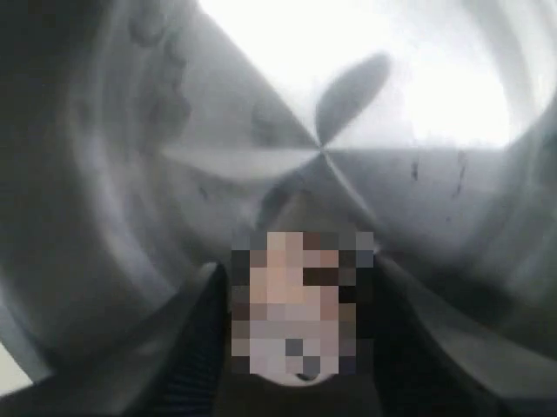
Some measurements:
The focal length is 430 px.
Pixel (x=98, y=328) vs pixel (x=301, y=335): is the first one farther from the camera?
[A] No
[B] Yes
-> B
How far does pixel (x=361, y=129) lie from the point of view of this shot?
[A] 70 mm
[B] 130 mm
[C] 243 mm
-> B
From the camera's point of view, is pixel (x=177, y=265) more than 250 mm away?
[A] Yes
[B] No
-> B
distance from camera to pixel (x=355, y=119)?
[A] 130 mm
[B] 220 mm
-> A
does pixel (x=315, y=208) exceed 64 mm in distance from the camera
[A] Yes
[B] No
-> A
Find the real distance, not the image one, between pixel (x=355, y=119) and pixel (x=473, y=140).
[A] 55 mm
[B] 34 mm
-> B
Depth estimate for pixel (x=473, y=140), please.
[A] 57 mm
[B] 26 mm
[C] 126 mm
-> C
